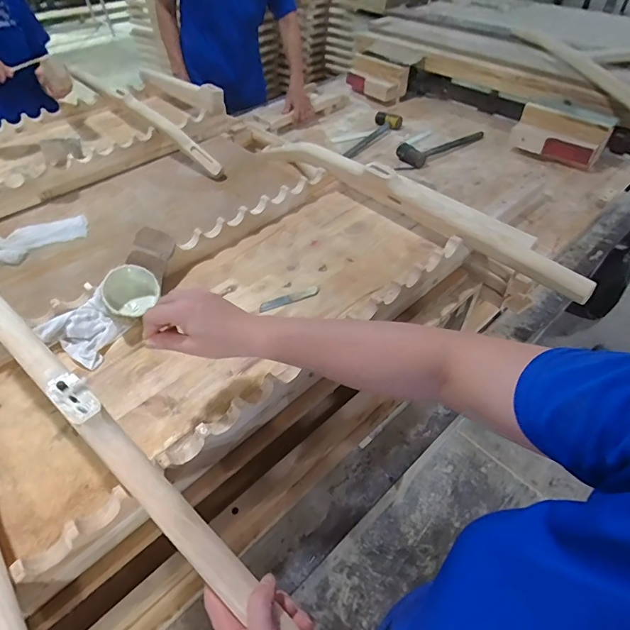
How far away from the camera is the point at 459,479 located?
138.0cm

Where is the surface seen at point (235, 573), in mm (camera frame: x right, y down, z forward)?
(-74, 238, 378)

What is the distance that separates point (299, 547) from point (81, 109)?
4.189ft

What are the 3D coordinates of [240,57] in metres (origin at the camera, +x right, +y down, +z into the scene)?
(-0.265, -0.923, 1.468)

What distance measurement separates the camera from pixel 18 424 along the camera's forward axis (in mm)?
530

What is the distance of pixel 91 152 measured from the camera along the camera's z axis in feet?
3.063

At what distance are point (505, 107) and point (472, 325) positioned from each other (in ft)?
4.011

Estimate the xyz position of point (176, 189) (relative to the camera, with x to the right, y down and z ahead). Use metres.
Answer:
(-0.314, -0.285, 0.929)

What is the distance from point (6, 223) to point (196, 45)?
39.34 inches

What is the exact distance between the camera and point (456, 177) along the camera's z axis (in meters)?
1.232

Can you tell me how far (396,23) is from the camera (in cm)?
159.5

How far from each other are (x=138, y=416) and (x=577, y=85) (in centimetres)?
153.1

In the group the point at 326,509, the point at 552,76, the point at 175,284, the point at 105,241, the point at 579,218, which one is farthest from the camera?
the point at 552,76

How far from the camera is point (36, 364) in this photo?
44.8 centimetres

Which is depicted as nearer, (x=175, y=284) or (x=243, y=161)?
(x=175, y=284)

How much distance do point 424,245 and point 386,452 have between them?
0.372 metres

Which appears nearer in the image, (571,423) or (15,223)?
(571,423)

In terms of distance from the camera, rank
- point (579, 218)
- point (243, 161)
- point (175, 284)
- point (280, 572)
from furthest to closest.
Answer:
point (579, 218) > point (243, 161) > point (175, 284) > point (280, 572)

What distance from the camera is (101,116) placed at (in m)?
1.161

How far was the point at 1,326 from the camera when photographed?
1.538ft

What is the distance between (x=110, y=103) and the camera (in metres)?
1.189

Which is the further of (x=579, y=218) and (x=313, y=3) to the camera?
(x=313, y=3)

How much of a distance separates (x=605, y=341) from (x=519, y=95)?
3.673 feet
